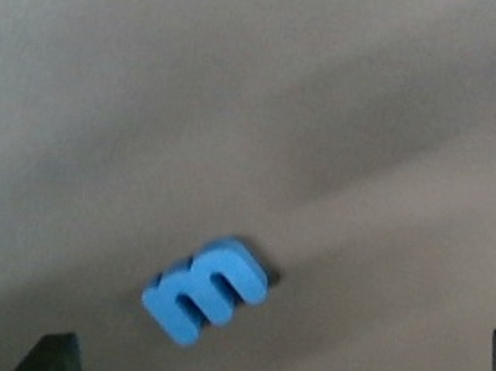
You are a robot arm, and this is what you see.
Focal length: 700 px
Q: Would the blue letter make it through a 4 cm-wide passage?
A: Yes
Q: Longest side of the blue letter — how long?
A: 3.7 cm
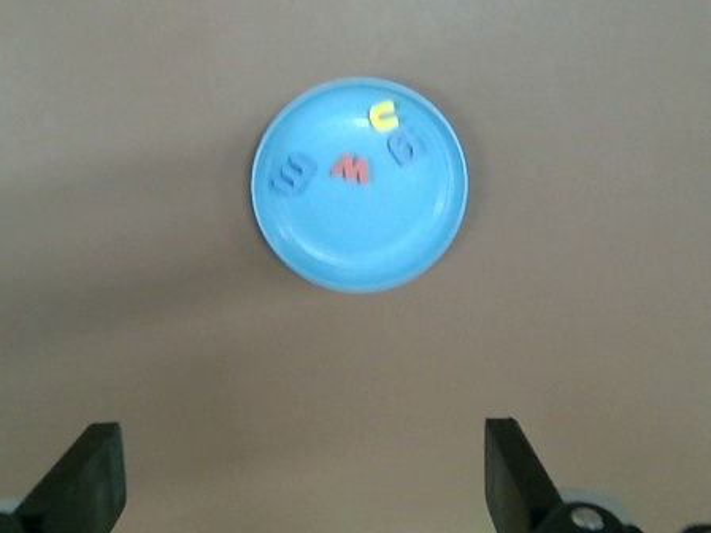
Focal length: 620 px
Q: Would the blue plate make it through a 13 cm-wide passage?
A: No
